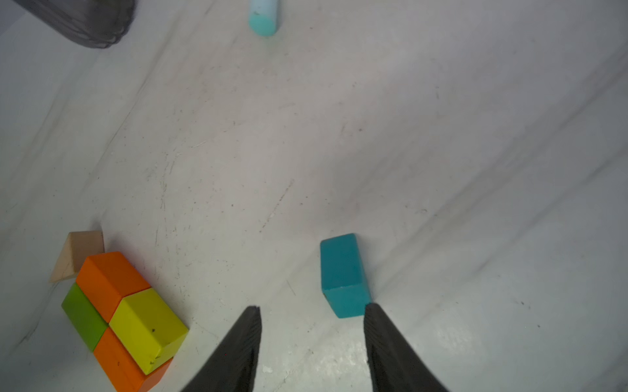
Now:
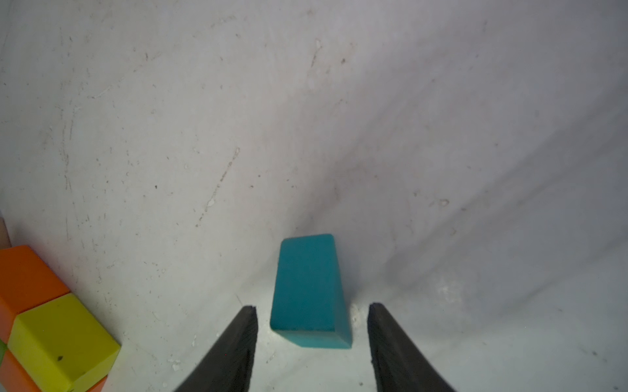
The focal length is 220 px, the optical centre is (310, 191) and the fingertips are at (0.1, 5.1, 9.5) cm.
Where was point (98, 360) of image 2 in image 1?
[176, 336]
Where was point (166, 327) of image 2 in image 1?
[230, 310]
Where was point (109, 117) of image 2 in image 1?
[202, 159]
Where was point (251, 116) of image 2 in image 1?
[302, 160]
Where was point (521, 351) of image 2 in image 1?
[480, 306]
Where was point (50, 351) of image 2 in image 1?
[146, 325]
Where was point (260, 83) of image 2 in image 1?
[309, 141]
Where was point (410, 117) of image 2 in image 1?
[400, 161]
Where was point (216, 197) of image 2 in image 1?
[276, 211]
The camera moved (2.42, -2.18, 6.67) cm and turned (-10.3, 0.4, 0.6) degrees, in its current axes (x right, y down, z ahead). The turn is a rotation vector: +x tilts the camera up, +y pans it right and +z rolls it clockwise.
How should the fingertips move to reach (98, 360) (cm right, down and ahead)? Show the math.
Same point in image 1: (176, 336)
Lens distortion: small
With the camera's turn undone = (176, 336) rotated by (10.3, -0.4, -0.6) degrees = (188, 286)
Parallax in x = 188 - 98 = 90 px
Pixels from centre = 188 - 310 = -122 px
Depth = (focal length * move right - pixels from centre * move ahead) / parallax = (220 * 2.42 - (-122) * 6.67) / 90 = (532.4 - (-813.74)) / 90 = 1346.14 / 90 = 15.0 cm
Right of the camera: about -14.5 cm
Down from the camera: about 10.8 cm
Offset = (right, down, depth) - fingertips = (-14.5, 10.8, 15.0) - (0.1, 5.1, 9.5) = (-14.6, 5.7, 5.5) cm
If I closed now, would that point be between the fingertips? no
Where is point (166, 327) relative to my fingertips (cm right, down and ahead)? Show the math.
Same point in image 1: (230, 310)
Lens distortion: small
With the camera's turn undone = (230, 310) rotated by (10.3, -0.4, -0.6) degrees = (235, 264)
Parallax in x = 235 - 166 = 69 px
Pixels from centre = 235 - 310 = -75 px
Depth = (focal length * move right - pixels from centre * move ahead) / parallax = (220 * 2.42 - (-75) * 6.67) / 69 = (532.4 - (-500.25)) / 69 = 1032.65 / 69 = 15.0 cm
Right of the camera: about -9.8 cm
Down from the camera: about 8.7 cm
Offset = (right, down, depth) - fingertips = (-9.8, 8.7, 15.0) - (0.1, 5.1, 9.5) = (-9.9, 3.6, 5.5) cm
If I closed now, would that point be between the fingertips? no
